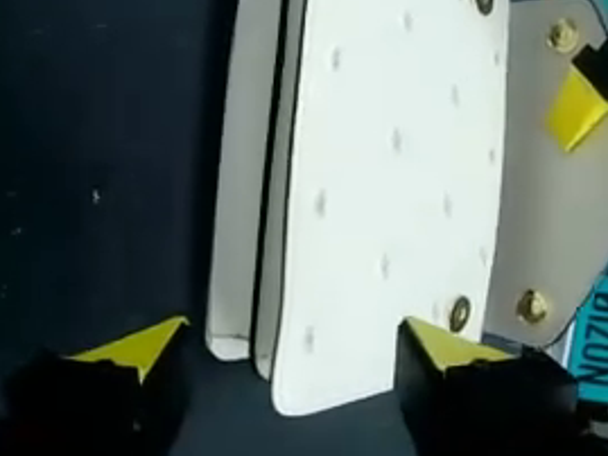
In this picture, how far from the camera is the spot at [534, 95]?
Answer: 23 centimeters.
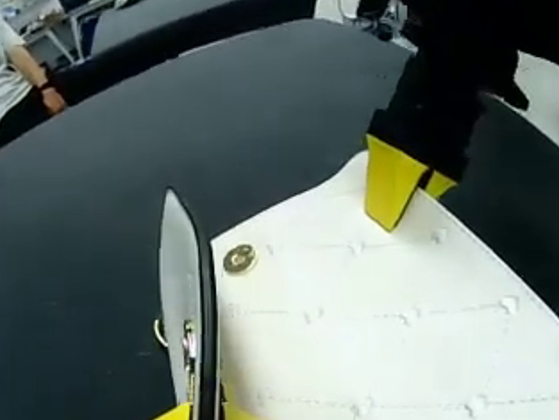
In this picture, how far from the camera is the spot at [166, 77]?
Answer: 54 centimeters.
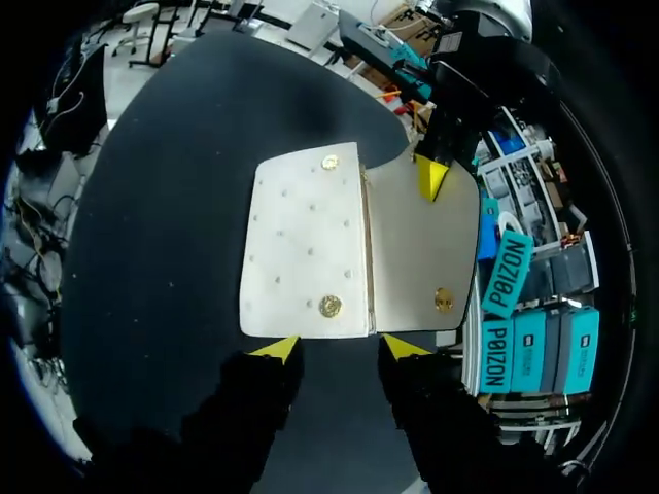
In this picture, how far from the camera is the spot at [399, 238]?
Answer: 21 centimeters.
